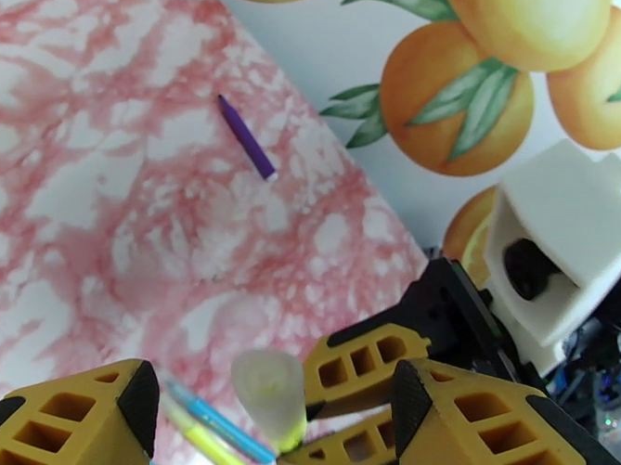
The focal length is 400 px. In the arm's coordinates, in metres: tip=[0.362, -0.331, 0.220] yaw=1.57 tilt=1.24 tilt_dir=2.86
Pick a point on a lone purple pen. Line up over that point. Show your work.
Lone purple pen: at (246, 137)
Spot straight below the gripper: (284, 381)
Error right in the picture: about 0.112 m (as if seen from straight overhead; perspective puts the point's pixel left of the landing spot)
Error up in the picture: about 0.309 m
Picture right, in the arm's axes = (cos(yaw), sin(yaw)) = (cos(1.57), sin(1.57)) = (0.001, 1.000)
Picture up, in the arm's axes = (-sin(yaw), cos(yaw)) = (-1.000, 0.001)
Move = error right * picture right + error up * picture up = 0.112 * (0.001, 1.000) + 0.309 * (-1.000, 0.001) = (-0.309, 0.112) m
Goal = tip + move = (0.362, -0.331) + (-0.309, 0.112) = (0.053, -0.219) m
Distance to move = sqrt((-0.309)^2 + 0.112^2) = 0.329 m
Lined up already (within 0.02 m)? 0.329 >= 0.02, so no
